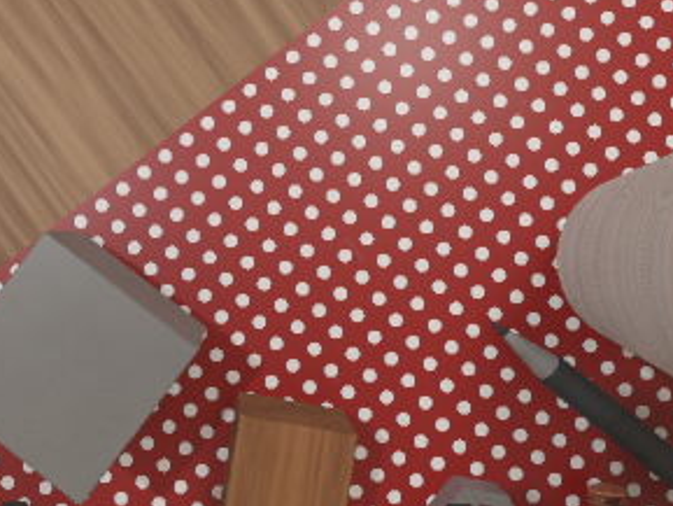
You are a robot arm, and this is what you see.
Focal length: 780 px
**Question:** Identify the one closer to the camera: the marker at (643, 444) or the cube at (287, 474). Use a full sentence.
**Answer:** Weighing the marker at (643, 444) against the cube at (287, 474) for camera distance, the nearer is the cube.

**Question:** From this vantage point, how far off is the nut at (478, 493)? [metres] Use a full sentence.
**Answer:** The distance between the camera and the nut at (478, 493) comes out to 0.272 meters.

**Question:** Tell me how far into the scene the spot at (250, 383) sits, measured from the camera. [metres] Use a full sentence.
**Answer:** The range from the camera to the spot at (250, 383) is 0.275 meters.

